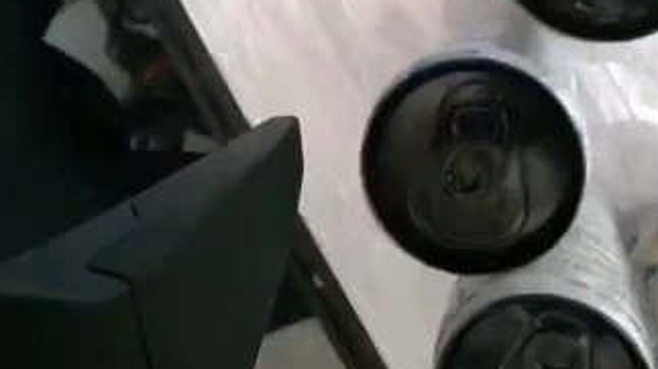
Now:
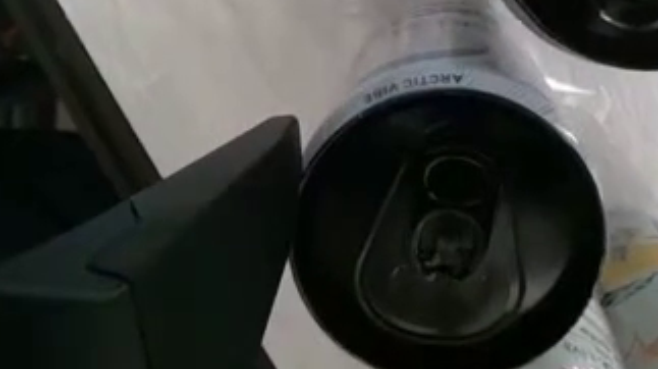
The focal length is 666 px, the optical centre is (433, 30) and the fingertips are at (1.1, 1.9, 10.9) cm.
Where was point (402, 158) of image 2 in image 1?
[438, 109]
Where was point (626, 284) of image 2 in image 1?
out of view
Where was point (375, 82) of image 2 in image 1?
[421, 57]
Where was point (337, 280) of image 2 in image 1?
[395, 201]
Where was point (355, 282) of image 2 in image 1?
[408, 202]
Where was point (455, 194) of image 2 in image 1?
[475, 135]
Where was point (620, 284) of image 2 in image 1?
out of view
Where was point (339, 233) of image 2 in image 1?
[395, 165]
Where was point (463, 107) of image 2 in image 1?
[480, 72]
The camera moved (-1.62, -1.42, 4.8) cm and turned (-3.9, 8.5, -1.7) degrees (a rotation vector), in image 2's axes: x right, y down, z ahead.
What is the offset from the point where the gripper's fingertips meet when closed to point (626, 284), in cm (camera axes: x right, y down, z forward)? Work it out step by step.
Match in image 1: out of view, so can't triangulate
Estimated depth: about 22.2 cm
Right of the camera = (x - centre x) * depth / focal length = (626 - 433) * 22.2 / 666 = 6.4 cm
Down from the camera = (y - centre y) * depth / focal length = (284 - 30) * 22.2 / 666 = 8.5 cm
Offset = (right, down, depth) - fingertips = (6.4, 8.5, 22.2) - (1.1, 1.9, 10.9) = (5.3, 6.6, 11.3) cm
If I closed now, would that point be between the fingertips? no
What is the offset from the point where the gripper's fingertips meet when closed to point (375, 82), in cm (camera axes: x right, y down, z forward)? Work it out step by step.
Match in image 1: (421, 57)
Lens distortion: small
Without the rotation = (421, 57) rotated by (3.9, -8.5, 1.7) degrees = (321, 10)
Disparity in y = 10 - 82 = -72 px
Pixels from centre = 10 - 30 = -20 px
Depth = (focal length * move down - pixels from centre * move ahead) / disparity = (666 * (-1.42) - (-20) * 4.8) / (-72) = (-945.72 - (-96)) / (-72) = -849.72 / (-72) = 11.8 cm
Right of the camera = (x - centre x) * depth / focal length = (375 - 433) * 11.8 / 666 = -1.0 cm
Down from the camera = (y - centre y) * depth / focal length = (82 - 30) * 11.8 / 666 = 0.9 cm
Offset = (right, down, depth) - fingertips = (-1.0, 0.9, 11.8) - (1.1, 1.9, 10.9) = (-2.1, -1.0, 0.9) cm
If I closed now, would that point be between the fingertips? maybe
